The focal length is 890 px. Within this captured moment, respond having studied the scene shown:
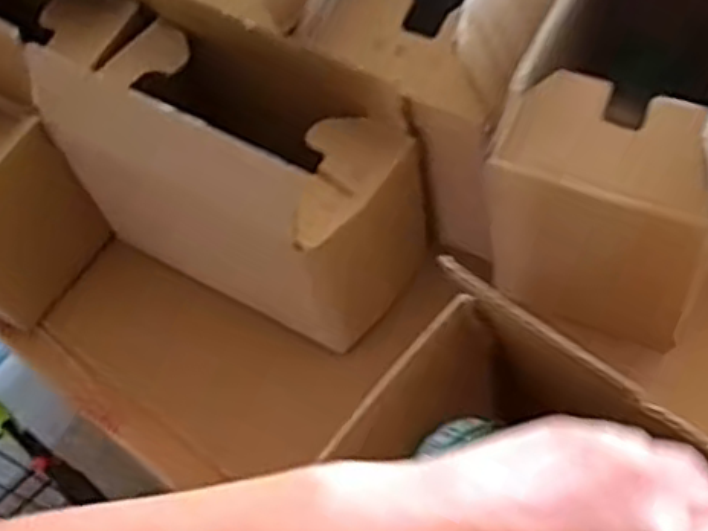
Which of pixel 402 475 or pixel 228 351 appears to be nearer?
pixel 402 475

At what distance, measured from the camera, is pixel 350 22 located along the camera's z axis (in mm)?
523

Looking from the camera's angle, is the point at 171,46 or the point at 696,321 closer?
the point at 171,46

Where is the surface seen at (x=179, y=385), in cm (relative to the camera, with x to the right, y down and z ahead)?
(-12.8, 8.9, 68.1)

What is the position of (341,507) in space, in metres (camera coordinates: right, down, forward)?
(-0.003, 0.070, 0.260)

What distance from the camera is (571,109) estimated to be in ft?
1.551

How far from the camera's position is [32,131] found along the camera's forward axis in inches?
22.19

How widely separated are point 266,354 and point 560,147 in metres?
0.329

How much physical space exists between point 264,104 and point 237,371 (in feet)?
0.738

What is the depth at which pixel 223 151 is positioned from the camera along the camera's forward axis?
1.859 feet

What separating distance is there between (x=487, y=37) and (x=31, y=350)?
38.9 centimetres

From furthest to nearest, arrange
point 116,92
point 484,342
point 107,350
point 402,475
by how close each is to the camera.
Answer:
1. point 107,350
2. point 116,92
3. point 484,342
4. point 402,475

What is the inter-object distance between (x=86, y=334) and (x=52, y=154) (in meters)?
0.137

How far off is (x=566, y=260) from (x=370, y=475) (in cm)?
29.4

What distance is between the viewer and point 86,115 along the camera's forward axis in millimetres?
565

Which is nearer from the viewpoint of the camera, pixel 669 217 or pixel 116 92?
pixel 669 217

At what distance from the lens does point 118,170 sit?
1.887 ft

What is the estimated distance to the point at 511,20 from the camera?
0.475 meters

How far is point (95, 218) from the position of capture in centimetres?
64.6

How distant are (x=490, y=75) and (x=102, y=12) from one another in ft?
0.897

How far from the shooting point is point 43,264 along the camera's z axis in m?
0.629

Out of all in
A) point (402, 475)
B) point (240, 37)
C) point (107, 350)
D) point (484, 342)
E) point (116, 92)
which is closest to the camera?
point (402, 475)

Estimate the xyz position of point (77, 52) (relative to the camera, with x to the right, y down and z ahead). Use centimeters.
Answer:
(-17.2, -13.4, 58.1)
